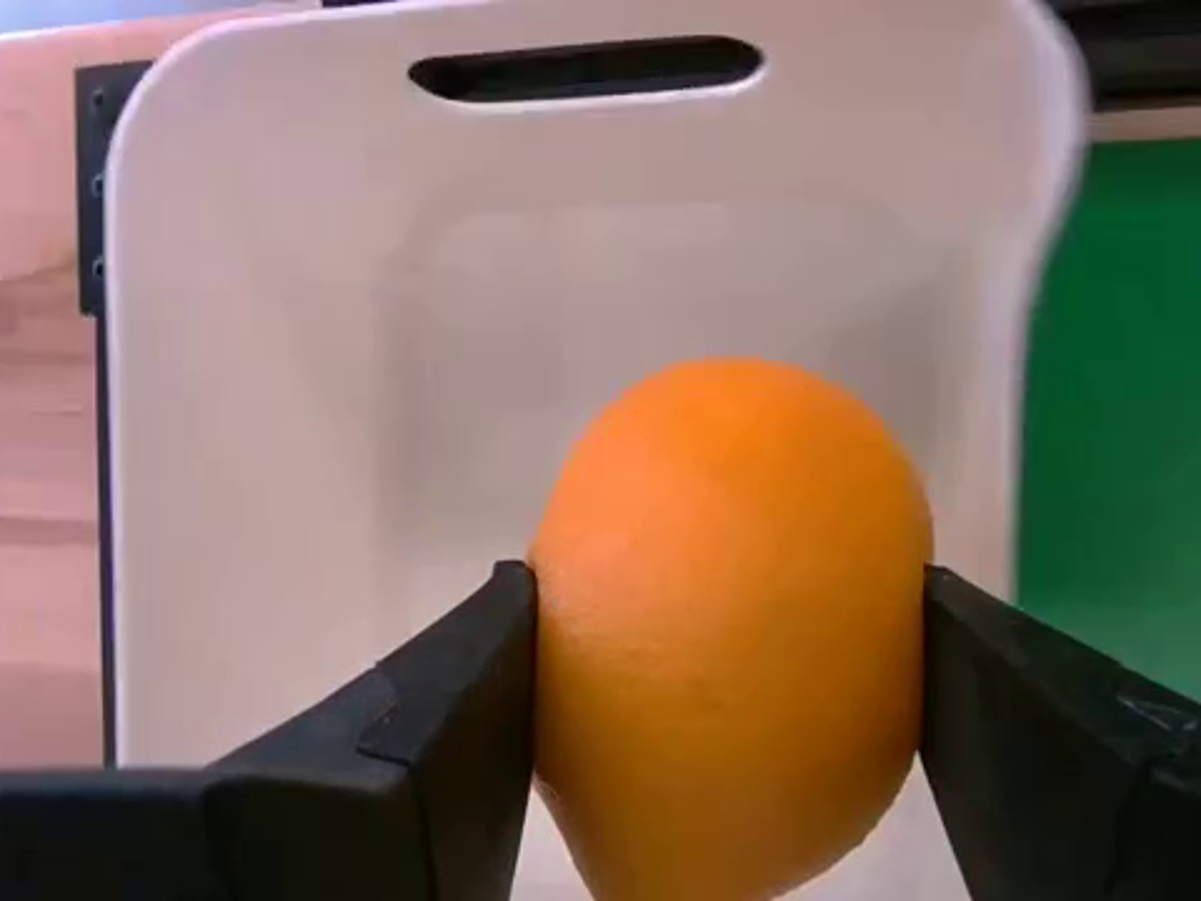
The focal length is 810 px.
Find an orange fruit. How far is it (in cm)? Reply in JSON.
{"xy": [734, 614], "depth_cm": 8.5}
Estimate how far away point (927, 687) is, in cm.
9.4
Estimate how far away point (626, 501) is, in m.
0.091
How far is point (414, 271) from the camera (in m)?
0.187
